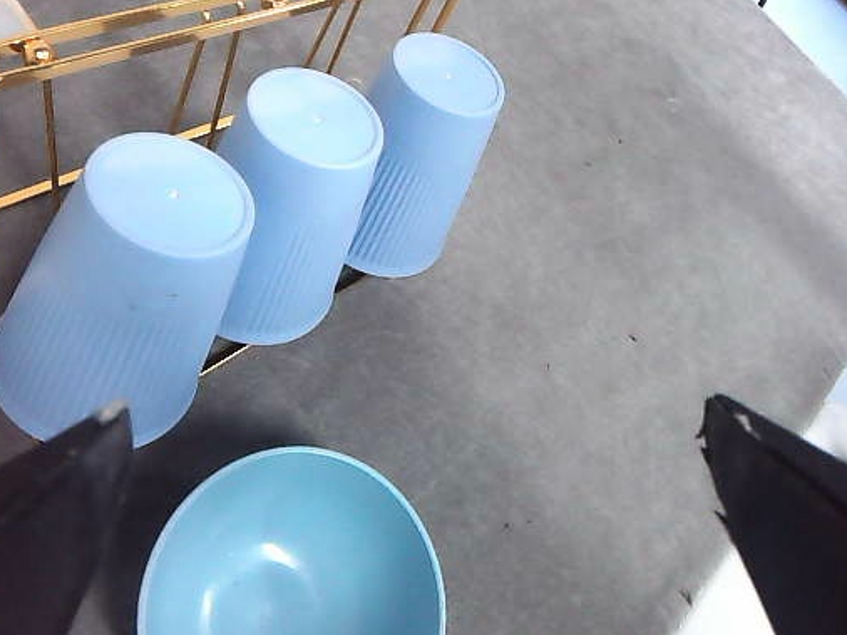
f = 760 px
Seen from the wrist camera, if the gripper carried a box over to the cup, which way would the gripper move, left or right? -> Left
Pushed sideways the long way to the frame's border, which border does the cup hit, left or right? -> Right
